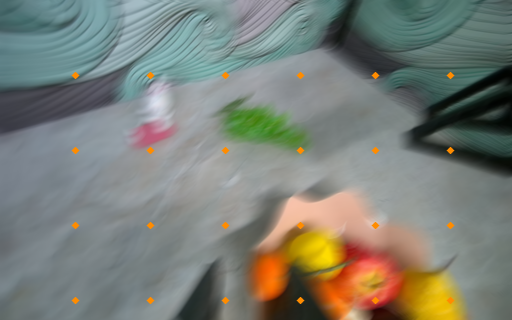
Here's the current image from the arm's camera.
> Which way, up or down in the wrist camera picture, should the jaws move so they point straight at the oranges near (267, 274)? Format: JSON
{"answer": "down"}
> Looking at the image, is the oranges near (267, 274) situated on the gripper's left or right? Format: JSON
{"answer": "right"}
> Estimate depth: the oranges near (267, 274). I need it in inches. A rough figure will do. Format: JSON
{"answer_in": 7}
